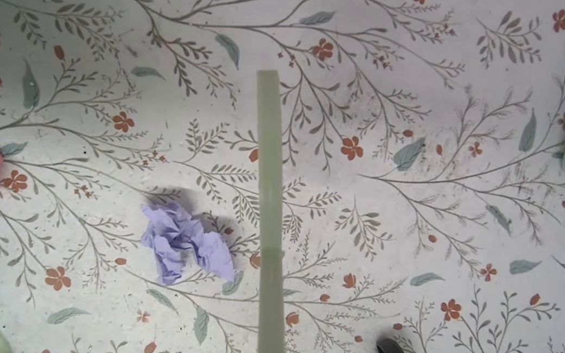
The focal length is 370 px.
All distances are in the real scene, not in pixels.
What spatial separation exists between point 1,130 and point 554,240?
464 mm

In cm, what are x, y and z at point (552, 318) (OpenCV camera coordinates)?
(25.0, 12.5, 33.5)

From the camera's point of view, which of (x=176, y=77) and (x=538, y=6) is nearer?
(x=176, y=77)

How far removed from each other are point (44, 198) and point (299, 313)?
216 millimetres

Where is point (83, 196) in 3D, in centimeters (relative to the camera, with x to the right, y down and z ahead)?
(-15.2, 1.5, 27.6)

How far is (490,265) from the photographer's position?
0.33 metres

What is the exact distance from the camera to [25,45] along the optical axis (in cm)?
27.0

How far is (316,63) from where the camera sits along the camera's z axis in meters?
0.30

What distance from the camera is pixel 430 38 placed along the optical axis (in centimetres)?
31.3

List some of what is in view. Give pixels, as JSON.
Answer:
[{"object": "stick", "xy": [269, 234]}]

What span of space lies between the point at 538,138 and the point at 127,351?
38.7 centimetres

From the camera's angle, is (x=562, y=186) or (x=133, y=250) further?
(x=562, y=186)

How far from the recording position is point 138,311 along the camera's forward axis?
282mm

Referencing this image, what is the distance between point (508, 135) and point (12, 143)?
0.40 m

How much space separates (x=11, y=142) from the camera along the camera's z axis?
0.881ft

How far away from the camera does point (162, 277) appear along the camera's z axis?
0.28 metres

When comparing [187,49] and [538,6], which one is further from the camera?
[538,6]

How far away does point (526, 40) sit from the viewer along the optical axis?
0.33 m
